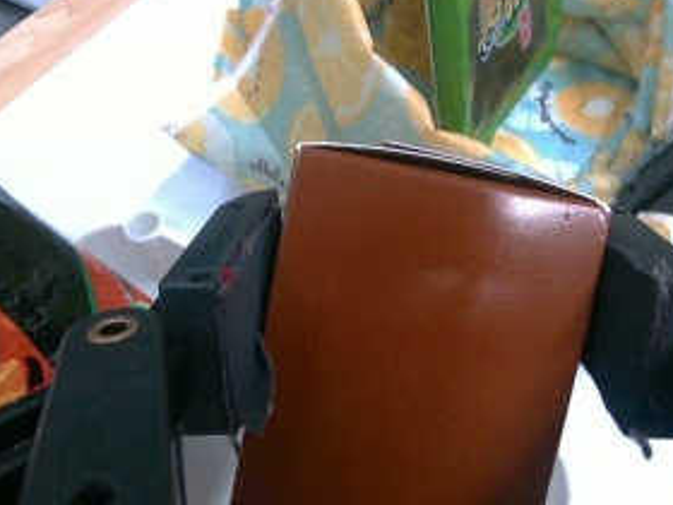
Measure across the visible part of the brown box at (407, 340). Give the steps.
Real size ≈ 5.0 cm
Opposite edges: (269, 315), (574, 372)
Size in the image = sqrt((574 - 269)^2 + (372 - 315)^2) = 310 px
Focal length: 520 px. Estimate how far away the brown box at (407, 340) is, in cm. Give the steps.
Distance from the camera = focal length * real size / size in the image = 520 * 5.0 / 310 = 8.4 cm
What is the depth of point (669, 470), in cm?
19.6
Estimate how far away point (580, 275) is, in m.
0.082
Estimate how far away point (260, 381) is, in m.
0.083
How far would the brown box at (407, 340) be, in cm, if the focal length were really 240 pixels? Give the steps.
Distance from the camera = focal length * real size / size in the image = 240 * 5.0 / 310 = 3.9 cm
